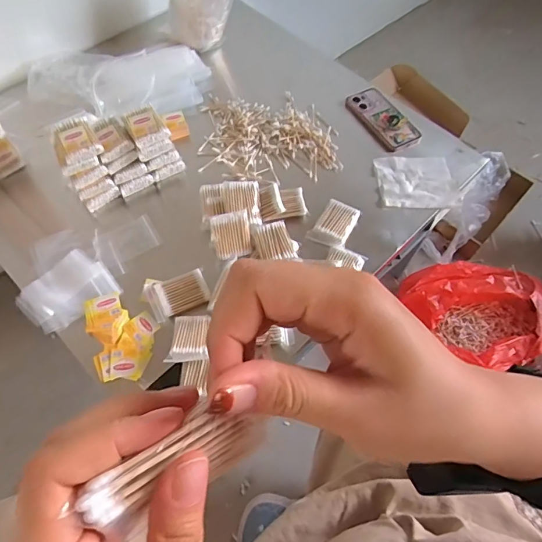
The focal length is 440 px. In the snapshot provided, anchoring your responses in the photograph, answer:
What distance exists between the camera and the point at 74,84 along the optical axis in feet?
2.591

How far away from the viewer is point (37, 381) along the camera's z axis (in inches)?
45.26

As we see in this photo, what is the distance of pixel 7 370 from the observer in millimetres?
1132

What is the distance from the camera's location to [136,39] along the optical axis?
947 mm

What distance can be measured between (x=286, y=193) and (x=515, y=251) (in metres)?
0.819

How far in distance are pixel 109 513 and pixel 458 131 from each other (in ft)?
4.786

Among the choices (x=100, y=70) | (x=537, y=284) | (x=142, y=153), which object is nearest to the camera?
(x=142, y=153)

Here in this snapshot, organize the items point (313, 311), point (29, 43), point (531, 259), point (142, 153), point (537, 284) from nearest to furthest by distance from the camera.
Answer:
point (313, 311), point (142, 153), point (29, 43), point (537, 284), point (531, 259)

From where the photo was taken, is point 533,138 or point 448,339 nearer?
point 448,339

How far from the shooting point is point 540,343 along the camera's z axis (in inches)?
40.78

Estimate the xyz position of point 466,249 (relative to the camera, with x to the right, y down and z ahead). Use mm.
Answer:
(542, -59, 1212)

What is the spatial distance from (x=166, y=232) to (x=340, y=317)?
26.42 inches

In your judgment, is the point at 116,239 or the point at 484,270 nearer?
the point at 116,239

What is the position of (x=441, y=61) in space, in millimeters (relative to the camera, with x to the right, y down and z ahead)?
(613, -755, 1571)

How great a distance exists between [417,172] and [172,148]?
1.465ft

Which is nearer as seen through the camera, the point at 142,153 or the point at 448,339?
the point at 142,153

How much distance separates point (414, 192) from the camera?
784mm

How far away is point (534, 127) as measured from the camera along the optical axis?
134.8cm

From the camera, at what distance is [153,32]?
0.932 meters

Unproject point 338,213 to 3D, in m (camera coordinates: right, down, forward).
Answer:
(0.115, -0.098, 0.742)

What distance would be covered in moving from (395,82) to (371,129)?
2.174ft

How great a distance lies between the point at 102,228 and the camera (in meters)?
0.751

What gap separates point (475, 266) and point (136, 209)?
0.850 m
